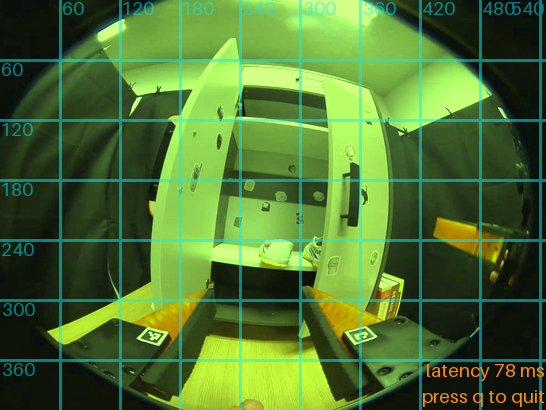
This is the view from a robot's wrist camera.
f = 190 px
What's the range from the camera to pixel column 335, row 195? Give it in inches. 13.0 in
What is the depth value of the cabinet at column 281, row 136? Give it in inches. 23.6 in
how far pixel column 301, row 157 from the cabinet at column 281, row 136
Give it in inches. 6.8 in
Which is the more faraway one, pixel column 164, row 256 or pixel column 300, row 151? Pixel column 300, row 151
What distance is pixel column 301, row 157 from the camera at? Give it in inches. 29.2 in
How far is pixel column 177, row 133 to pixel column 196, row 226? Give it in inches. 7.5 in
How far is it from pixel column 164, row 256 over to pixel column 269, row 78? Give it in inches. 27.1 in
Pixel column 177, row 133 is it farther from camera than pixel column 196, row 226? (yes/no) No
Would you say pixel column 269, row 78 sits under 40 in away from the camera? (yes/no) Yes
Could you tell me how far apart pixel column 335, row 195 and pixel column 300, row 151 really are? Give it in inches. 17.0 in
